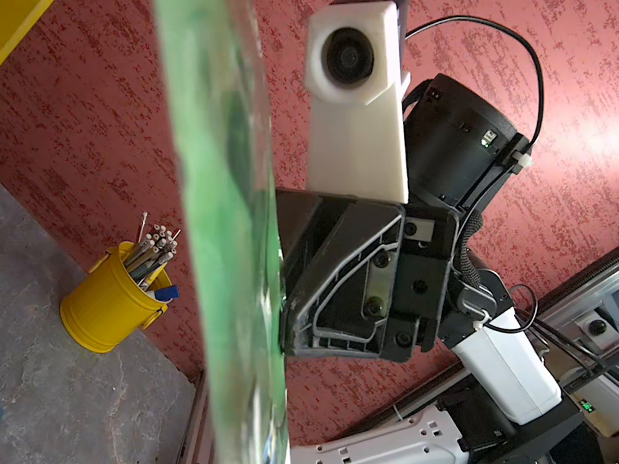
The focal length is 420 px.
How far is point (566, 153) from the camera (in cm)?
64.4
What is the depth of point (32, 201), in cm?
67.9
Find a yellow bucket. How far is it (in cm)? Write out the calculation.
Pixel: (107, 307)
Endpoints: (90, 271), (130, 333)
Apparent span = √((130 − 90)² + (333 − 271)²) = 74 px
True span ≈ 9.0 cm
Distance = focal length × true span / apparent span = 420 × 9.0 / 74 = 51.1 cm
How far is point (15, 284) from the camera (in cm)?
51.9
